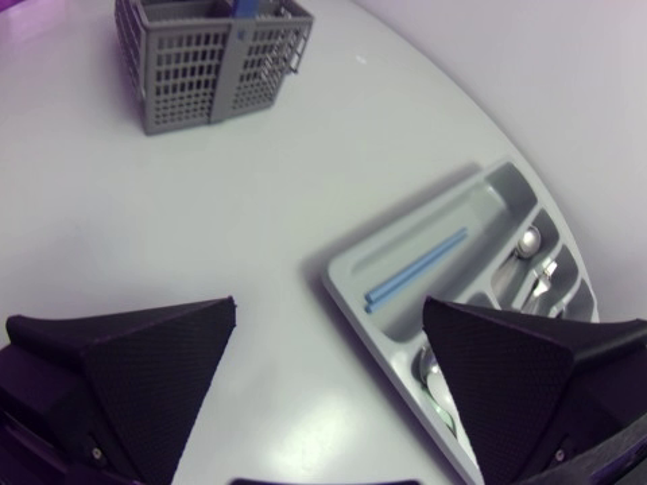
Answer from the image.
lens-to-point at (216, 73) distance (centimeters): 22
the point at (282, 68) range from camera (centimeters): 26
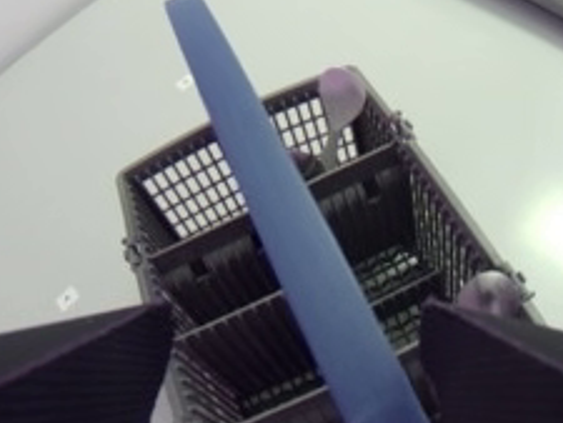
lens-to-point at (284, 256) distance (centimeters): 14
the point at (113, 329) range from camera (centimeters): 8
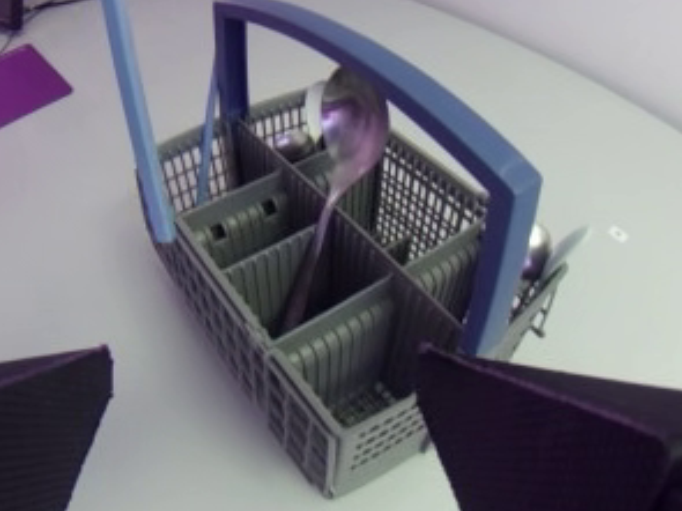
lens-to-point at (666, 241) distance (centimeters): 44
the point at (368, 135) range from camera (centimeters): 26
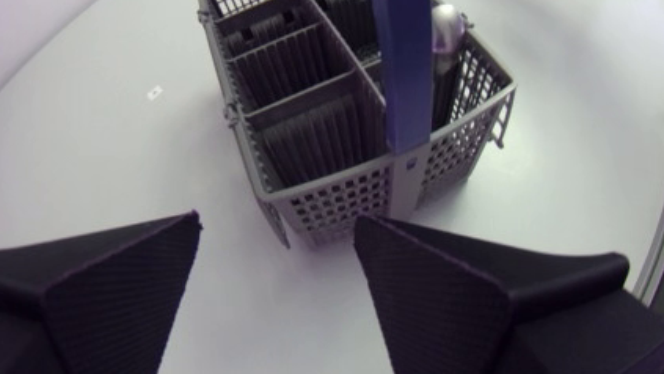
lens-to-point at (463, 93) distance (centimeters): 23
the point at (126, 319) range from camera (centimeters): 6
